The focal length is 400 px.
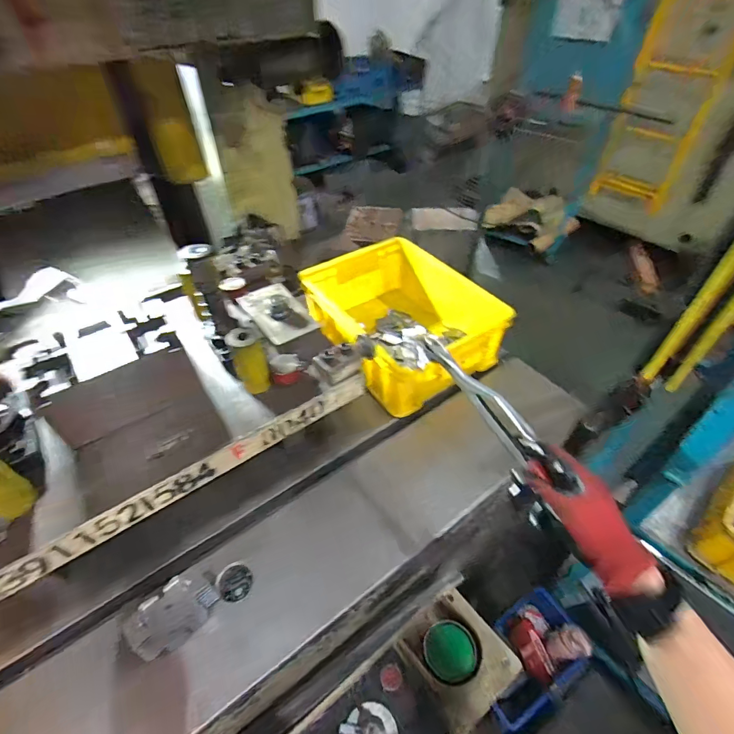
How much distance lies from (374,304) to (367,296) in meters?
0.030

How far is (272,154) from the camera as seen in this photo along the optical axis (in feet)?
2.976

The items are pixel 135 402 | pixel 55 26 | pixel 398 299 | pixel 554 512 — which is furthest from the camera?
pixel 398 299

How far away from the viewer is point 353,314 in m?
0.939

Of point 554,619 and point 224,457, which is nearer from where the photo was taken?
point 224,457

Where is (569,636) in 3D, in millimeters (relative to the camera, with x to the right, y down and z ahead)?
(550, 732, 1095)

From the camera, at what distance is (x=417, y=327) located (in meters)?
0.833

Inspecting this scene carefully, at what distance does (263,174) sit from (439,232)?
52.77 inches

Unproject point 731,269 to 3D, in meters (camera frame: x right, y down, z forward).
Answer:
(0.477, -0.128, 0.527)

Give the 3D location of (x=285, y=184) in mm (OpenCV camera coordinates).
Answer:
(-195, -437, 966)

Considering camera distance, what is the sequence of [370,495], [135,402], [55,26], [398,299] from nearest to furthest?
[55,26]
[135,402]
[370,495]
[398,299]

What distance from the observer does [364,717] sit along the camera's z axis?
525mm

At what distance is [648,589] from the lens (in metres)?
0.349

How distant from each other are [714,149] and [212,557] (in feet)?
9.402

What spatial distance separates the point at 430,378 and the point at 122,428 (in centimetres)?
45.6

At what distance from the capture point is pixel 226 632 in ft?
1.647

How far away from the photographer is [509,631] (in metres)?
1.174

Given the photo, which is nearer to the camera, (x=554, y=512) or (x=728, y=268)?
(x=554, y=512)

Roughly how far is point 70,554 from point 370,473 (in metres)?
0.383

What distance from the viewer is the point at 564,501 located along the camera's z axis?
39.1 cm

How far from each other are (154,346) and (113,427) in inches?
4.41

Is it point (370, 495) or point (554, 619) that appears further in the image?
point (554, 619)

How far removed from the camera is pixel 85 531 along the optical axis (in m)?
0.463
